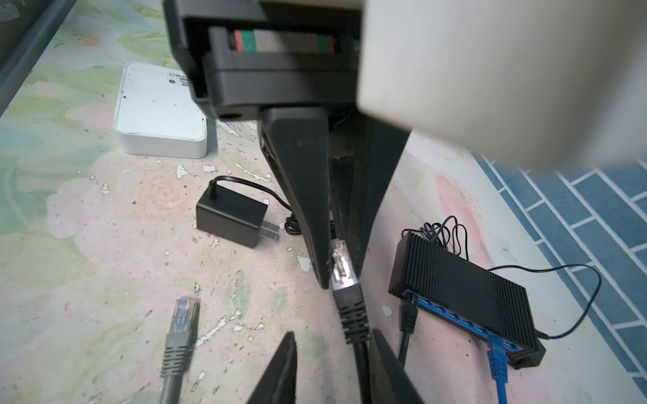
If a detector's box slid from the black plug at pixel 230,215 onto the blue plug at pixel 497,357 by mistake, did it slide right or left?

right

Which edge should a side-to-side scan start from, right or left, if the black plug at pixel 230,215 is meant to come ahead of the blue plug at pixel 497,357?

left

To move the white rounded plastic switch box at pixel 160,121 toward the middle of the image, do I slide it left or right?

right

